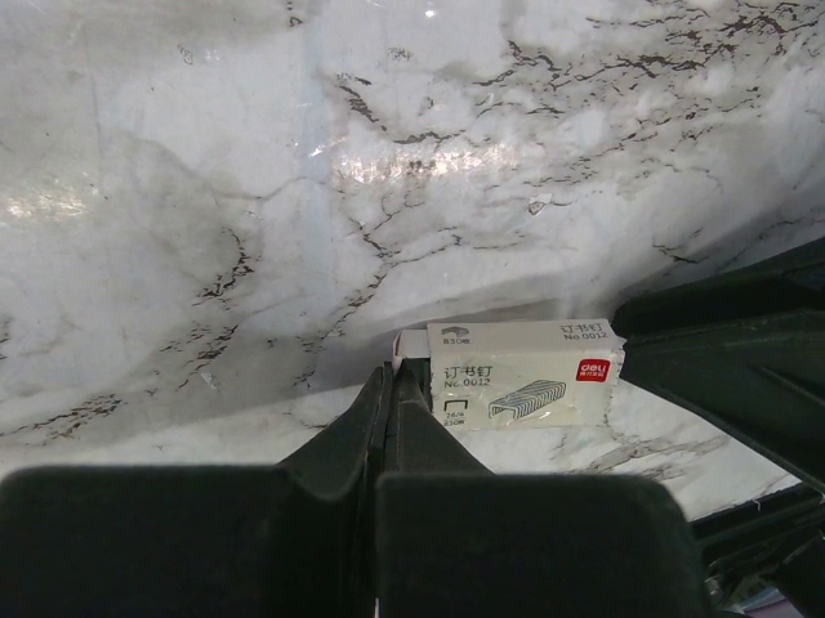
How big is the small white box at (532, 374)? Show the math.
Actual size ~ 5.3 cm
Endpoints: (432, 377), (619, 372)
Size in the image = sqrt((619 - 432)**2 + (377 - 372)**2) = 187 px
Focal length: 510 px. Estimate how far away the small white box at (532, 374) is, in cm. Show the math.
Depth = focal length * actual size / size in the image = 510 * 5.3 / 187 = 14.5 cm
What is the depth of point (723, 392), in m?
0.147
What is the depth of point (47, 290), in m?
0.109
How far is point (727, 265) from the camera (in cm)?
18.3
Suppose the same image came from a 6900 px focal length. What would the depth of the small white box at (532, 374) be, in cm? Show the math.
Depth = focal length * actual size / size in the image = 6900 * 5.3 / 187 = 195.6 cm
